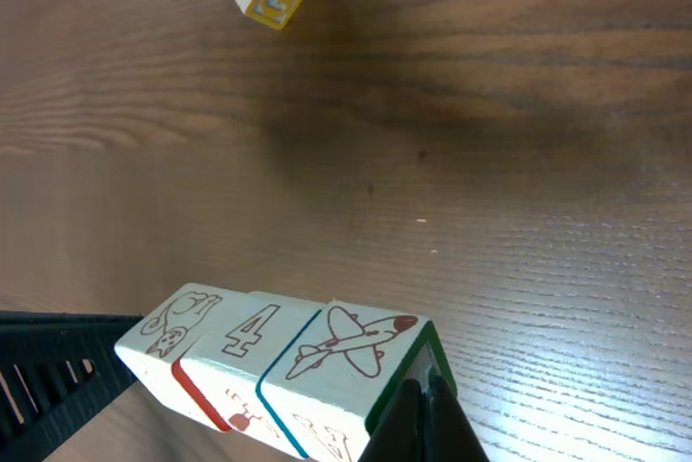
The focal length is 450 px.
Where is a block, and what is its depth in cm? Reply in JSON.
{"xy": [364, 348], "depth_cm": 9.9}
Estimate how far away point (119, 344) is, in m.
0.127
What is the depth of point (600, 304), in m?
0.196
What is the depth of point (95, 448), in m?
0.468
